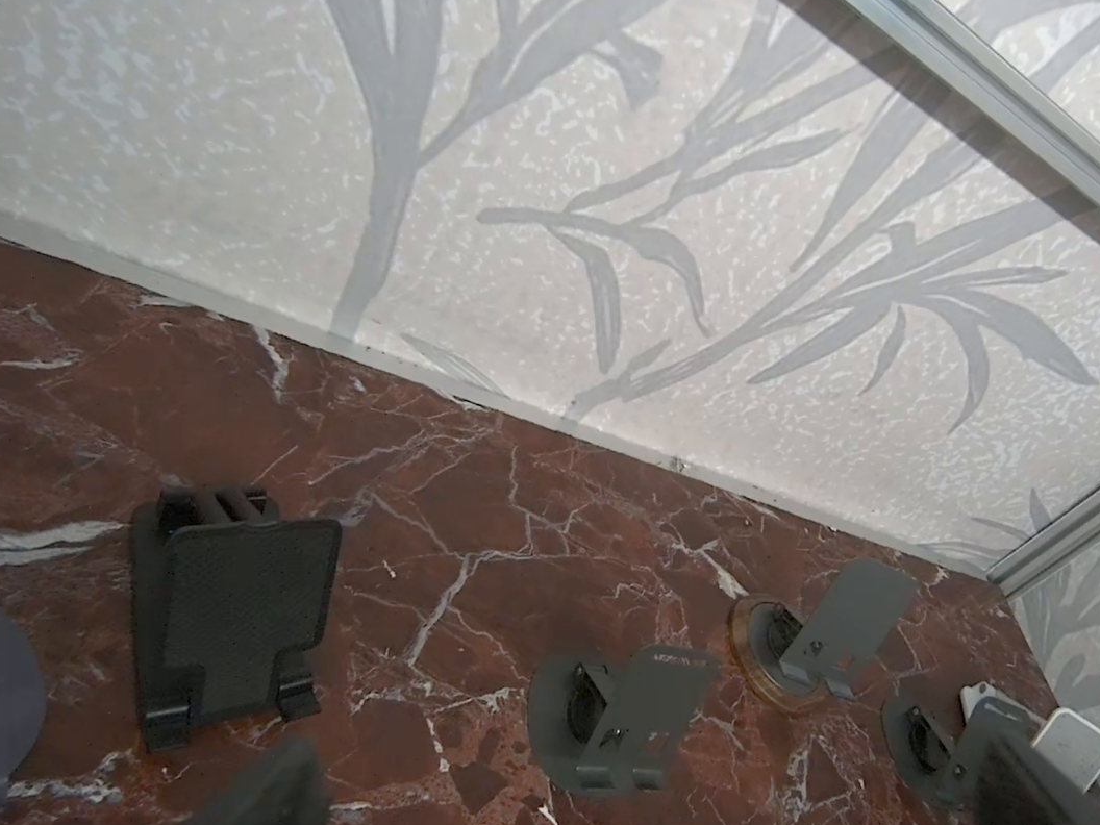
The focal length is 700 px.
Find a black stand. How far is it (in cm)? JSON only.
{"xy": [233, 569], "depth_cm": 30.2}
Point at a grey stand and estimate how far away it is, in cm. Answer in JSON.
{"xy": [608, 725], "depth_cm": 38.1}
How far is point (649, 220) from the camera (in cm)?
53.2
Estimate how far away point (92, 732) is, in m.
0.31
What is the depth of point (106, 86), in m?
0.43
